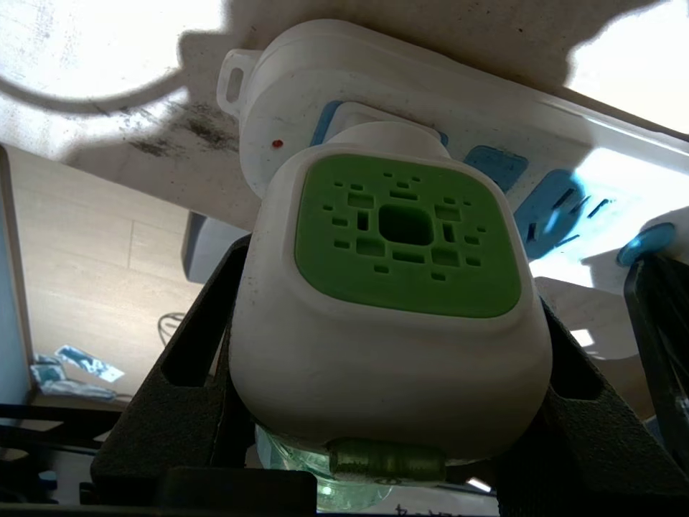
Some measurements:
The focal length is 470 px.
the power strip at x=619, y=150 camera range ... 0.147 m
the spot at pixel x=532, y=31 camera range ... 0.143 m
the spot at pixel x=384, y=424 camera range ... 0.072 m
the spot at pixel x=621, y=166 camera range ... 0.150 m
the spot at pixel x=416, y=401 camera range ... 0.071 m
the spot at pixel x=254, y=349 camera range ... 0.074 m
